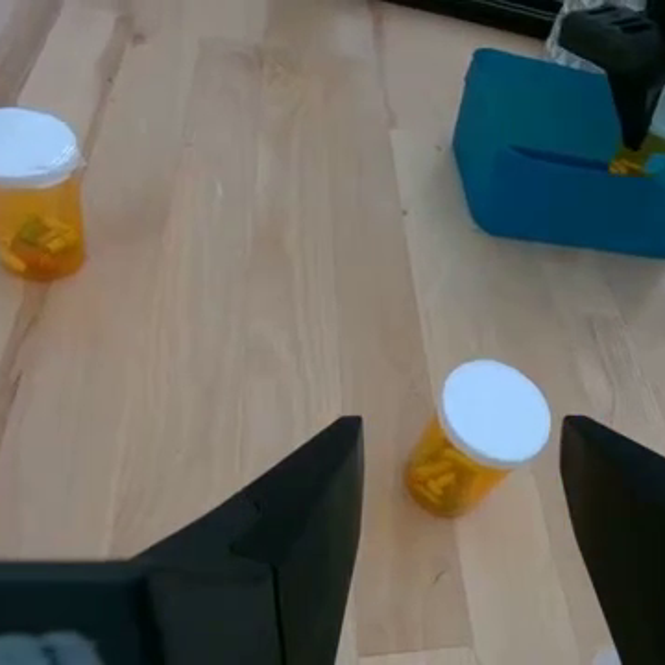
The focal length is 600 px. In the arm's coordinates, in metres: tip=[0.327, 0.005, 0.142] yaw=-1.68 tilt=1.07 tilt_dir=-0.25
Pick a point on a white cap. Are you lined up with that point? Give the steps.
White cap: at (494, 409)
Where the gripper would land if it went straight down: (330, 637)
Error right in the image ≈ 0.048 m
Error up in the image ≈ 0.070 m
Image right, in the arm's axes = (cos(yaw), sin(yaw)) = (cos(-1.68), sin(-1.68)) = (-0.109, -0.994)
Image up, in the arm's axes = (-sin(yaw), cos(yaw)) = (0.994, -0.109)
Move = error right × image right + error up × image up = 0.048 × (-0.109, -0.994) + 0.070 × (0.994, -0.109) = (0.064, -0.055) m
New position = tip + move = (0.327, 0.005) + (0.064, -0.055) = (0.391, -0.050) m
Length of the move = √(0.064² + (-0.055)²) = 0.084 m
Lined up (within 0.02 m)? 0.084 ≥ 0.02, so no
